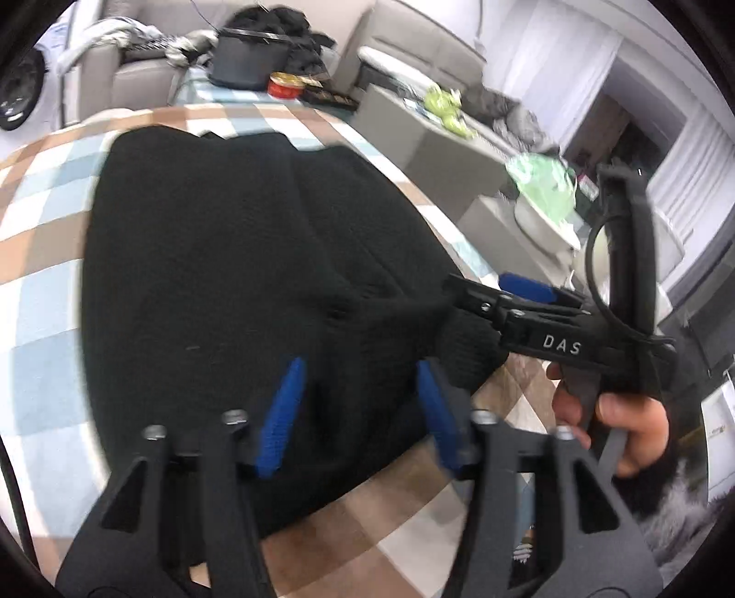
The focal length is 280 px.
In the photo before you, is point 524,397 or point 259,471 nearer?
point 259,471

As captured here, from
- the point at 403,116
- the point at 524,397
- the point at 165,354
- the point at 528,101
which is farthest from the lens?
the point at 528,101

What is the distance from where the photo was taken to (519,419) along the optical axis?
0.252 m

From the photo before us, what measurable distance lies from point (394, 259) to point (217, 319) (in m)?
0.194

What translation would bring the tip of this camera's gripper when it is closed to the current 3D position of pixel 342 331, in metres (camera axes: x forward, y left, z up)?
(0.101, 0.013, 0.001)

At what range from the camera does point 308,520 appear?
15.1 centimetres

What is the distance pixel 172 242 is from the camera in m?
0.234

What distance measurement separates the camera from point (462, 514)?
0.619 feet

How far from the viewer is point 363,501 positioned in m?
0.176

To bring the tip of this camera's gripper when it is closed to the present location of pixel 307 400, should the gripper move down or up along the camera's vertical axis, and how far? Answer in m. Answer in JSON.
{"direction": "down", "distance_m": 0.045}

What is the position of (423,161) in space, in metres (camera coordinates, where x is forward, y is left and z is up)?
(0.752, -0.189, 0.375)

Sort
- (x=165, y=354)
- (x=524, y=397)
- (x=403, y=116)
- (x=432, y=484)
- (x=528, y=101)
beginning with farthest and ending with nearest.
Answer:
(x=528, y=101) > (x=403, y=116) > (x=524, y=397) > (x=432, y=484) > (x=165, y=354)

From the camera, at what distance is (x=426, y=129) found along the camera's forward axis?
685mm

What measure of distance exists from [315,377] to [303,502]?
0.095m

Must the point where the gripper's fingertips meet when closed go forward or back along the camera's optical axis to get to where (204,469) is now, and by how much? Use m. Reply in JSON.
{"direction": "back", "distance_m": 0.078}

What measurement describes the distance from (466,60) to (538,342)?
4.015m

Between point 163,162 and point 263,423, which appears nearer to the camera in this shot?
point 263,423

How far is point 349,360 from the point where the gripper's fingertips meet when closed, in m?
0.087

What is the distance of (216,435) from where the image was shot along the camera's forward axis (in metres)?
0.066

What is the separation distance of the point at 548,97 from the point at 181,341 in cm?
379.6

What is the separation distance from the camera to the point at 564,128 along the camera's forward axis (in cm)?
219.4

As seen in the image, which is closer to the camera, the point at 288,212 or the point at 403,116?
the point at 288,212

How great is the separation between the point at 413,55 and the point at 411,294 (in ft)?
11.118

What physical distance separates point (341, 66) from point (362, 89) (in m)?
0.375

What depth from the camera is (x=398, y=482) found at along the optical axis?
195 mm

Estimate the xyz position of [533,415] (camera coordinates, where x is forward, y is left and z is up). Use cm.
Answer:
(26.0, -20.2, -14.5)

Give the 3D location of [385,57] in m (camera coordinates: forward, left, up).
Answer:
(1.990, -0.251, 2.175)
